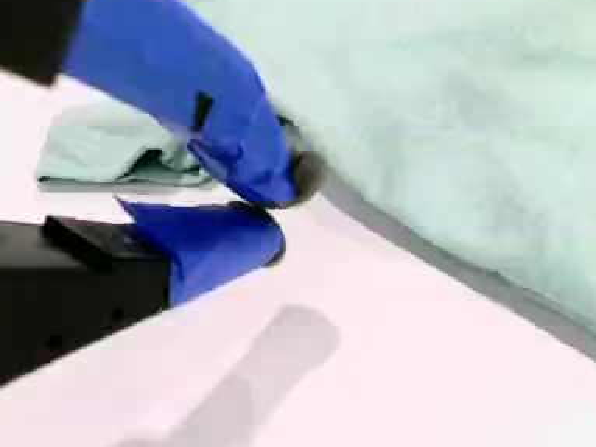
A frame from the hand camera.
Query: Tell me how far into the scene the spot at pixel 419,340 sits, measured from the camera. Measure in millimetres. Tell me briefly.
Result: 120 mm.
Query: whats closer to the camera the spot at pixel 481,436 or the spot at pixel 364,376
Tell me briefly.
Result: The spot at pixel 481,436 is closer to the camera.
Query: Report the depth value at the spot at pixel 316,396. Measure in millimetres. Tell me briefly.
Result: 123 mm, roughly.
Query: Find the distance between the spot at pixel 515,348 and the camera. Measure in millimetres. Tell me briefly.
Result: 109 mm, roughly.
